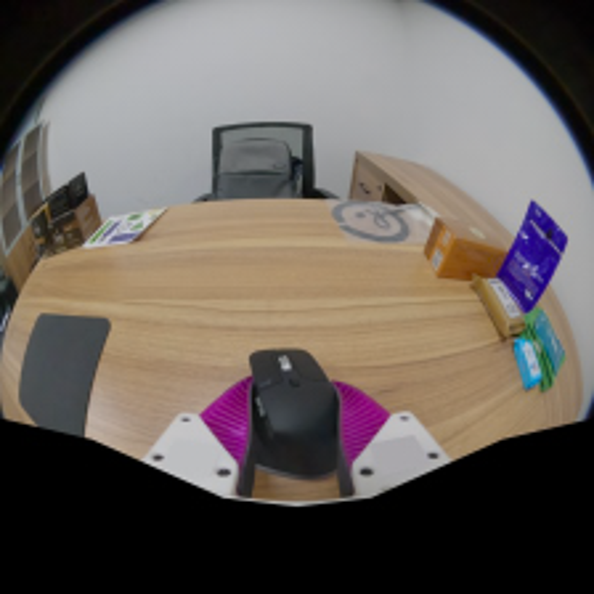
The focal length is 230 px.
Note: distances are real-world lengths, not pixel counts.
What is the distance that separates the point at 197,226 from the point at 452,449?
493 millimetres

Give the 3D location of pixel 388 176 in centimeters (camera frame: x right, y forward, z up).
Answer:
(34.0, 73.7, 44.7)

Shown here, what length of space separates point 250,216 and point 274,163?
1.575 feet

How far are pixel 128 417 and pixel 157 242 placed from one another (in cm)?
30.0

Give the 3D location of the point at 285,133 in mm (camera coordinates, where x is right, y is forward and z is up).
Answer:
(-52, 804, 683)

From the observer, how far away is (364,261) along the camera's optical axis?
33.2 cm

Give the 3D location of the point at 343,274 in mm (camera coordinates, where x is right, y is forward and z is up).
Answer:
(62, 309, 29)

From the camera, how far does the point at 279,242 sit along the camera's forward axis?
1.154 ft

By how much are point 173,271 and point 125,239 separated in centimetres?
19.1

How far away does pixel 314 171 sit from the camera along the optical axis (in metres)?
0.86

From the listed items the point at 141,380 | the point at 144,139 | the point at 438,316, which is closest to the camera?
the point at 141,380

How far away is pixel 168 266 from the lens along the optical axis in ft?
0.99

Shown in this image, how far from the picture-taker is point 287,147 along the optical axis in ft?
2.41

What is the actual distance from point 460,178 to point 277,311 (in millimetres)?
1189

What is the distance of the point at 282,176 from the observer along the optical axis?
2.537 ft

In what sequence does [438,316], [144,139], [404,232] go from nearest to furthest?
[438,316]
[404,232]
[144,139]

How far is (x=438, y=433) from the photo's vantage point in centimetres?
16.0

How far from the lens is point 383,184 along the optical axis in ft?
2.62

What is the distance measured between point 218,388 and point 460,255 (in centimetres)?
36.4

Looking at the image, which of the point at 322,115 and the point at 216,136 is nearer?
the point at 216,136

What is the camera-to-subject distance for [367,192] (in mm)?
970

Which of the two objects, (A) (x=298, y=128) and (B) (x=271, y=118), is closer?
(A) (x=298, y=128)

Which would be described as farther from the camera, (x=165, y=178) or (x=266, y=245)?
(x=165, y=178)
